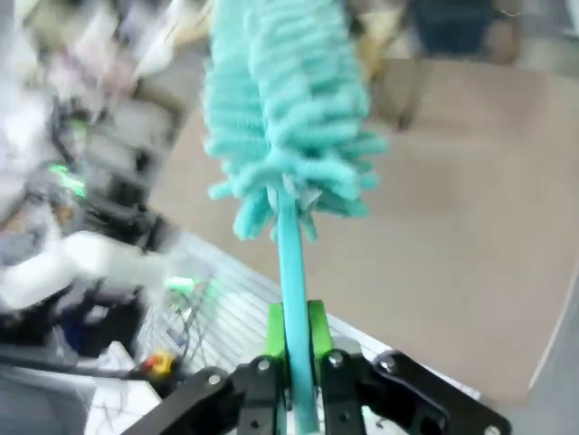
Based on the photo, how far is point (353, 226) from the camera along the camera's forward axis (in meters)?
0.67

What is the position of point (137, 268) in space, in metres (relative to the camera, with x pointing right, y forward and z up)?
(-0.399, 0.836, -0.112)

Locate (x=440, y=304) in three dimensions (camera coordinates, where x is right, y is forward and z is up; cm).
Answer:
(26.4, 50.7, -13.1)

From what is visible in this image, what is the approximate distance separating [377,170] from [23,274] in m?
1.02

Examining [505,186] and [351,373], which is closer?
[351,373]

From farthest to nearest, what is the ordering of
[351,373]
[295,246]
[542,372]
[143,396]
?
[143,396]
[542,372]
[295,246]
[351,373]

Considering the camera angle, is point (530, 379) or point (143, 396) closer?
point (530, 379)

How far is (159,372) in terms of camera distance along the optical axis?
0.85 metres

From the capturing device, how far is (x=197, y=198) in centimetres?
101.7

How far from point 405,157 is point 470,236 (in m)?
0.21

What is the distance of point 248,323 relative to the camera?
0.81 m

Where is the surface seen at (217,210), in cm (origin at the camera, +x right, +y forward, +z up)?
(-19.3, 93.6, 4.9)

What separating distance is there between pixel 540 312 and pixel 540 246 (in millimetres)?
104

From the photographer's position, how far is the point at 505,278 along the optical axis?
1.448 ft

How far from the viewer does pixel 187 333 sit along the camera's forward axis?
0.91m

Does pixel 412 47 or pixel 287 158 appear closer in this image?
pixel 287 158

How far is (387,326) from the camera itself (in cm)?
56.1

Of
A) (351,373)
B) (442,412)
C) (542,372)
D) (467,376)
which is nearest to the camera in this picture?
(442,412)

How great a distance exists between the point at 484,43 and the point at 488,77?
100mm

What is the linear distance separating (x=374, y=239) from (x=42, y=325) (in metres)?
2.30

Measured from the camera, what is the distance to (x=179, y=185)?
1.11 metres

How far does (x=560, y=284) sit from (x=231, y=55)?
0.53 metres

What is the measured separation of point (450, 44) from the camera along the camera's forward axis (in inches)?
23.47
